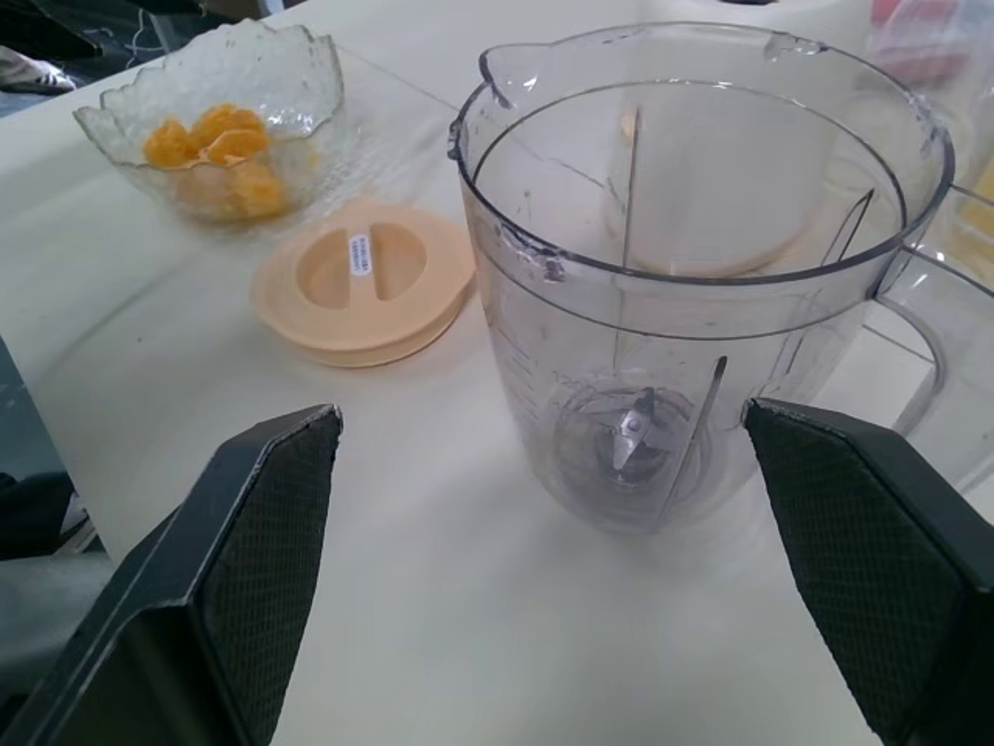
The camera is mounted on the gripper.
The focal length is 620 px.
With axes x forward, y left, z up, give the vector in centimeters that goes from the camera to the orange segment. [45.8, 20.1, 19.0]
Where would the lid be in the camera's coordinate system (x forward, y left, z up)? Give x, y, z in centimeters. [35.0, 7.0, 4.7]
